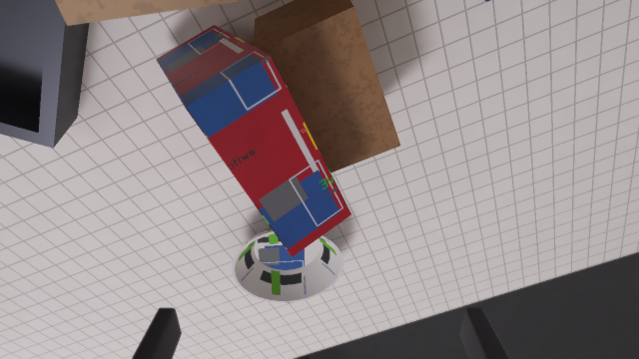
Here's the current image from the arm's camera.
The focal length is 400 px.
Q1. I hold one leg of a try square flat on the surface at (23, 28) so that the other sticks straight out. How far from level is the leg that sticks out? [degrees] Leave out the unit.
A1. 90

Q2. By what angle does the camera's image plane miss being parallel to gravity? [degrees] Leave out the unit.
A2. 52

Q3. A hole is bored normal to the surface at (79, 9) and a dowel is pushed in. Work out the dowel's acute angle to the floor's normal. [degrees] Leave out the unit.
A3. 0

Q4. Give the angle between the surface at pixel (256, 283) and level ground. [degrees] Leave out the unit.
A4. 57

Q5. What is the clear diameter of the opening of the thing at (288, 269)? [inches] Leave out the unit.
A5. 3.3

